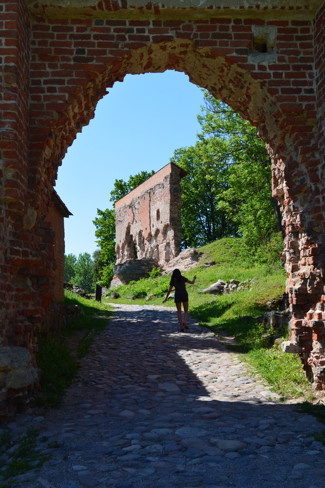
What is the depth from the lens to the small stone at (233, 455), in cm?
368.9
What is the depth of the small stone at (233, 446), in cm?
391.4
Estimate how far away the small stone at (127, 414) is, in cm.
498.0
